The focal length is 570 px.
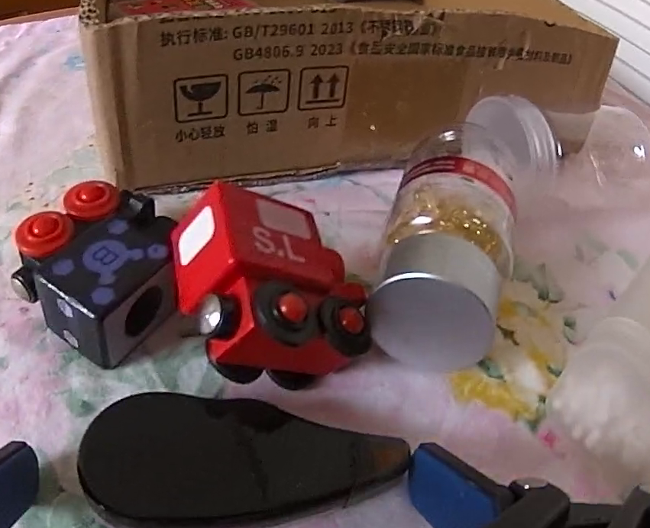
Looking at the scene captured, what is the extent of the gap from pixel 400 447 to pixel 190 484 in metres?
0.056

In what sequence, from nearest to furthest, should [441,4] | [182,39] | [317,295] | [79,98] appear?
[317,295]
[182,39]
[79,98]
[441,4]

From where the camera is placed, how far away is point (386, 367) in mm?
176

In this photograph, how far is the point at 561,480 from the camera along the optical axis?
15.5cm

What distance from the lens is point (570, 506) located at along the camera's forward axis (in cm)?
9.4

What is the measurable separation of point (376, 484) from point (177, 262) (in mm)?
83

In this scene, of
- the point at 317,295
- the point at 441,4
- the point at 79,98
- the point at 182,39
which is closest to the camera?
the point at 317,295

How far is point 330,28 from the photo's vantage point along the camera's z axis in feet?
0.651

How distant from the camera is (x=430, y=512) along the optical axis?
12.5 cm

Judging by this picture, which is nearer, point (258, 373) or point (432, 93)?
point (258, 373)

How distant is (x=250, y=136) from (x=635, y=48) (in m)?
0.487

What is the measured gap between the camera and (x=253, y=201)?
15.7cm

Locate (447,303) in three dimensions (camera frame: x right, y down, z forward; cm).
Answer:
(3.4, 1.0, 15.5)

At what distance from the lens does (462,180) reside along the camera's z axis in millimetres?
181

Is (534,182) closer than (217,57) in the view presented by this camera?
No

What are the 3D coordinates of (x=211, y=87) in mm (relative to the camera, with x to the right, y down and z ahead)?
(-40, -65, 199)

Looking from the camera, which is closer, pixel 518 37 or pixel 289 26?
pixel 289 26

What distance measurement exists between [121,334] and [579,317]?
0.553 feet

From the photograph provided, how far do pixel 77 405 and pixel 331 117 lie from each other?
0.147m

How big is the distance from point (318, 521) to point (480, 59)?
193mm

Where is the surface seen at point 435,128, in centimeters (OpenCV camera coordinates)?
(5.1, -6.1, 24.8)

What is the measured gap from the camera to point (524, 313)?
20.3 centimetres

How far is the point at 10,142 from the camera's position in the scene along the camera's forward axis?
244 millimetres
